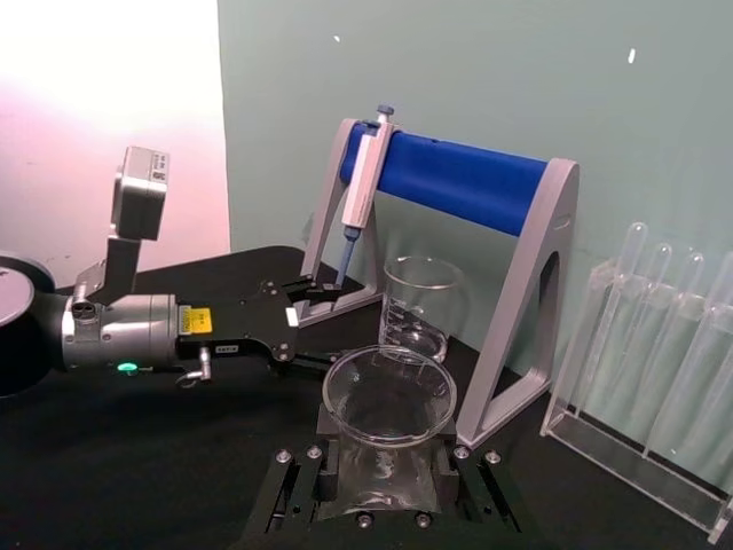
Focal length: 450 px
In this picture, how far from the camera is pixel column 655, row 266, in centimetres? Round it. Digits only. 37
Pick the farther one: pixel column 304, row 136 or pixel column 446, row 487. pixel column 304, row 136
From the camera, how far is pixel column 54, row 517, in centimetres? Round it. Digits only. 34
